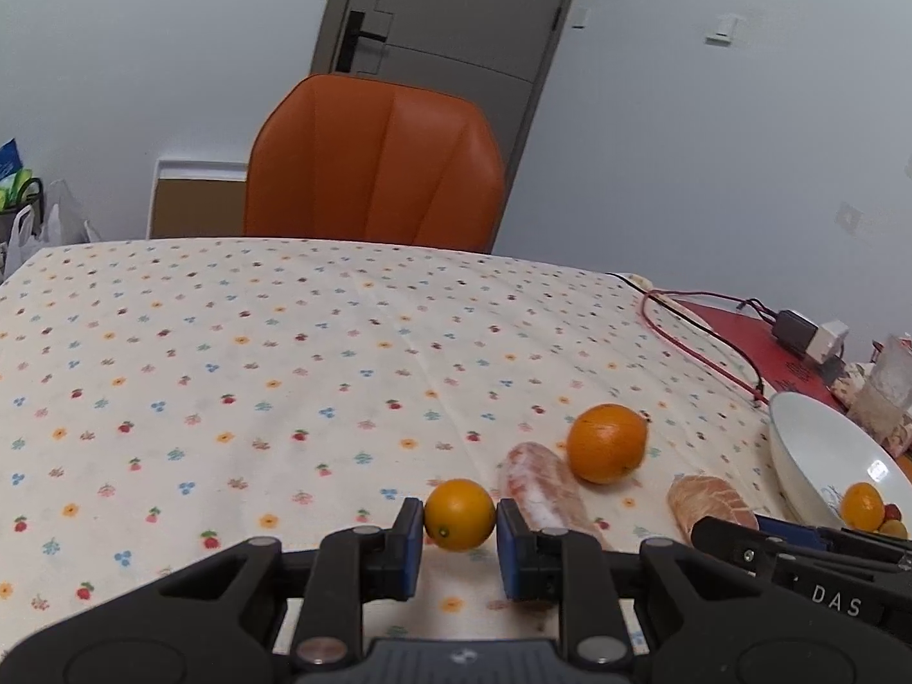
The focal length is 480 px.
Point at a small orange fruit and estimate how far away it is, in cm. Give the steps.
Pixel: (459, 508)
Edge pixels: (459, 479), (459, 551)
Apparent size = 551 - 479 = 72 px
True size ~ 2.3 cm
Depth = focal length * true size / apparent size = 480 * 2.3 / 72 = 15.3 cm
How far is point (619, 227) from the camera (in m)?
1.324
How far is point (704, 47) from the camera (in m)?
0.918
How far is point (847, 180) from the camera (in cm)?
66.1
